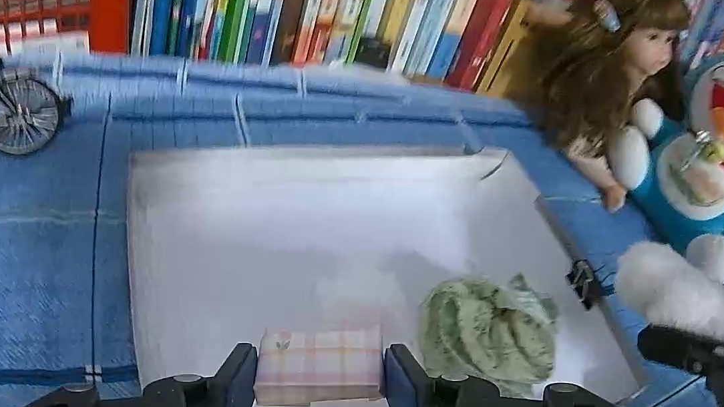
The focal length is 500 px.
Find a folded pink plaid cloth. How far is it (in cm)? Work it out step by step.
Pixel: (320, 363)
Edge pixels: (257, 370), (383, 363)
Apparent size = √((383 - 257)² + (370 - 363)²) = 126 px
Actual size ≈ 3.4 cm
Depth = focal length · actual size / apparent size = 500 · 3.4 / 126 = 13.5 cm
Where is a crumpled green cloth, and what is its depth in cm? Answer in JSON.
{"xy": [487, 333], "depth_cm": 25.8}
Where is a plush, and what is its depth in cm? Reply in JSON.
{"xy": [674, 293], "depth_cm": 19.8}
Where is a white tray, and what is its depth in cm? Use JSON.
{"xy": [260, 216], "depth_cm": 32.1}
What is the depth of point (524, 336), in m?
0.25
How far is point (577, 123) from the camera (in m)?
0.46
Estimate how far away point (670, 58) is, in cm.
42.4
